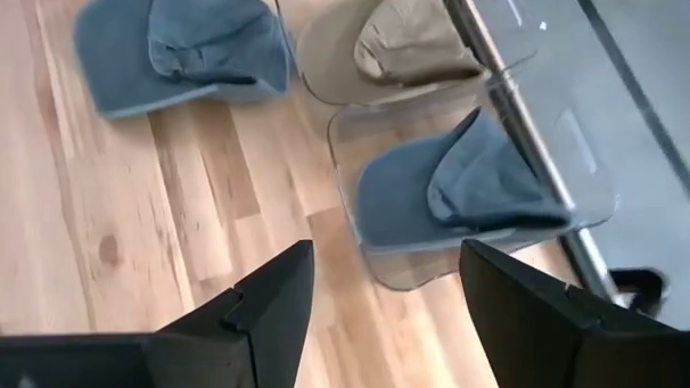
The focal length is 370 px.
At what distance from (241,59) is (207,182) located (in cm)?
15.2

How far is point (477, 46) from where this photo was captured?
46.6cm

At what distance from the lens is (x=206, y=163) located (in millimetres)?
413

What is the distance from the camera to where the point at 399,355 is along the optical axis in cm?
38.0

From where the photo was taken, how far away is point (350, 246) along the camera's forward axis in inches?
15.96

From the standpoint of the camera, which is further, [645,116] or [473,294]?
[645,116]

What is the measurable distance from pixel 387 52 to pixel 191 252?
0.317m

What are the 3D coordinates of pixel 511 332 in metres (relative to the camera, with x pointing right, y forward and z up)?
(0.036, 0.077, -0.030)

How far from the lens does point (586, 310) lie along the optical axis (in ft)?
0.207

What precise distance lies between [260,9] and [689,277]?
187.0 cm

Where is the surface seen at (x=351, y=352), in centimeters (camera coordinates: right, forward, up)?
(0.7, 37.7, -16.0)

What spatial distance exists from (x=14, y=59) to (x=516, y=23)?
56.0cm

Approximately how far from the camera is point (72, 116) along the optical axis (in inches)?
16.17

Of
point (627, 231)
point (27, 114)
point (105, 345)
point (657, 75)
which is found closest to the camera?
point (105, 345)

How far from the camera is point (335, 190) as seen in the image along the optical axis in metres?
0.421

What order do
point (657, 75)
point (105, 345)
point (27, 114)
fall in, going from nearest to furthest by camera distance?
point (105, 345) < point (27, 114) < point (657, 75)

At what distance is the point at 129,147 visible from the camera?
409 mm

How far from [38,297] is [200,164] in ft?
0.636

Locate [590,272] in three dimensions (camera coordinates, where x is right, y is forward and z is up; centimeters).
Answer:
(28.3, 41.5, -9.1)

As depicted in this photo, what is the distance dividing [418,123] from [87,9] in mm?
387

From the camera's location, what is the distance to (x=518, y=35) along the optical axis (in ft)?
1.320

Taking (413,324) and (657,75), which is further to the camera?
(657,75)

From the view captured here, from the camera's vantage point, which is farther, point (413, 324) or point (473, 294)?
point (413, 324)
